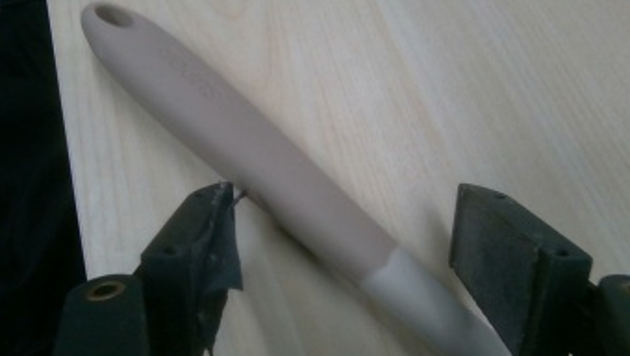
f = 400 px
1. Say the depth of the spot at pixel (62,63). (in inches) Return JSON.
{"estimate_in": 5.4}
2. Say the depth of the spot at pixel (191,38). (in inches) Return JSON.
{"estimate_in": 5.4}
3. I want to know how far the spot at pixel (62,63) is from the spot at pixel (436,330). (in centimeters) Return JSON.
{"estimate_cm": 14.5}
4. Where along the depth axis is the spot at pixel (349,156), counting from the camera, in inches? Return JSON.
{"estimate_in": 4.8}
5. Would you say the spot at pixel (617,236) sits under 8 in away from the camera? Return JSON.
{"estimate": true}
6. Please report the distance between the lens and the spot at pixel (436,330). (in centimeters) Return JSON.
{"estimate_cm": 9.8}
